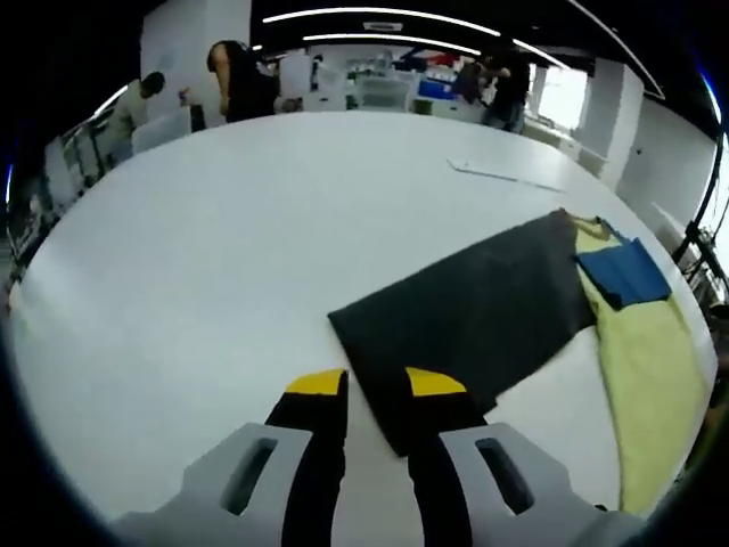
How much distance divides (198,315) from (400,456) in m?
0.180

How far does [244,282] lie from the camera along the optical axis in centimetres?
18.3

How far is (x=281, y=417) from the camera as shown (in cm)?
6.8

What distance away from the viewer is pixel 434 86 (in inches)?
67.87

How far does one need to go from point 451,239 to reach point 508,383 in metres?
0.141

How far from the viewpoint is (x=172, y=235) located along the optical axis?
22.4cm

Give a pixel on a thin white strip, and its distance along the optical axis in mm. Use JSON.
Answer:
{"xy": [500, 173], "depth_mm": 372}

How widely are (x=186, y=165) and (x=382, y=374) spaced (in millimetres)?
621

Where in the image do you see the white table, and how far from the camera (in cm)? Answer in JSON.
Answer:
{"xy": [205, 250], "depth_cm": 20.8}

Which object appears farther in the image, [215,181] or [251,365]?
[215,181]

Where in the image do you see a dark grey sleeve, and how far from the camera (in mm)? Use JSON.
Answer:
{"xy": [478, 308], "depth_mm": 164}

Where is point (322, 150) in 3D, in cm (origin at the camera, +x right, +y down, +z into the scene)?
(-9.4, -21.9, 39.7)

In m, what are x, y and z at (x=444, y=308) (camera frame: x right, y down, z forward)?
(0.050, 0.026, 0.164)

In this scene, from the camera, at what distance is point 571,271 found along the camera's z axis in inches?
7.58

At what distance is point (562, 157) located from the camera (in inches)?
25.86

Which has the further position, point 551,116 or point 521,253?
point 551,116

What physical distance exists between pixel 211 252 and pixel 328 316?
0.151m

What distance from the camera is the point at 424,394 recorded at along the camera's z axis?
3.42 inches

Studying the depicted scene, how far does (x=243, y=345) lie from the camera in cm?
14.7

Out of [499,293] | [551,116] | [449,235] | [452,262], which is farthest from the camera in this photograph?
[551,116]
